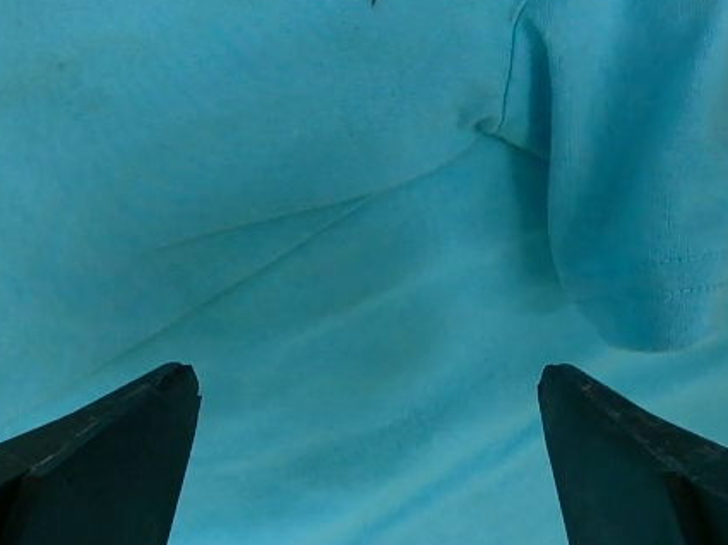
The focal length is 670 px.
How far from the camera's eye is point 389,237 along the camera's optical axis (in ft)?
0.576

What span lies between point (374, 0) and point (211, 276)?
2.99 inches

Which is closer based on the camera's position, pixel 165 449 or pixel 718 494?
pixel 718 494

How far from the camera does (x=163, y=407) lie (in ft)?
0.425

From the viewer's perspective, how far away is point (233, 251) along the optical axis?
168 millimetres

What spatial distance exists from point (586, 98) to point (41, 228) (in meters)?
0.132

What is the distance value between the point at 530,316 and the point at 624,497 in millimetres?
101

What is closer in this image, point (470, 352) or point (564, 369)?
point (564, 369)

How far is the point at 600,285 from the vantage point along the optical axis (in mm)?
166

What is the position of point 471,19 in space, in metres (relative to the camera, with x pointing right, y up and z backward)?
(0.026, 0.059, -0.159)

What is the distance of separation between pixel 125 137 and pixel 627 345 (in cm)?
12.8

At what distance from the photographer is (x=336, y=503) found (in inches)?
7.93

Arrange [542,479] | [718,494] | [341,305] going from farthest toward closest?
[542,479] → [341,305] → [718,494]

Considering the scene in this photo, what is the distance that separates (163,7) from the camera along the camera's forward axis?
0.145m

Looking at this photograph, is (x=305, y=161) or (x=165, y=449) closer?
(x=165, y=449)

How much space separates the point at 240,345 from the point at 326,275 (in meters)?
0.029

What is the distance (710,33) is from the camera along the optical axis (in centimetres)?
14.7

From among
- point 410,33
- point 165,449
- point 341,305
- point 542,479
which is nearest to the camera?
point 165,449

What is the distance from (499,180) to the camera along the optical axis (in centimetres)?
17.6

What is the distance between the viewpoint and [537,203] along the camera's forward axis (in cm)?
18.1

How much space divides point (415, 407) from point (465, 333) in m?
0.026

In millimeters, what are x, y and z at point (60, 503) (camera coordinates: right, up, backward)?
(-41, -31, -91)

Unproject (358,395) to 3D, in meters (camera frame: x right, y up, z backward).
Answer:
(-0.001, -0.035, -0.190)
